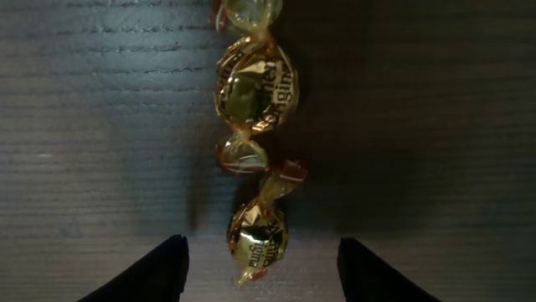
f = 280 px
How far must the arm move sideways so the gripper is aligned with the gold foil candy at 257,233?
Should be 0.3 cm left.
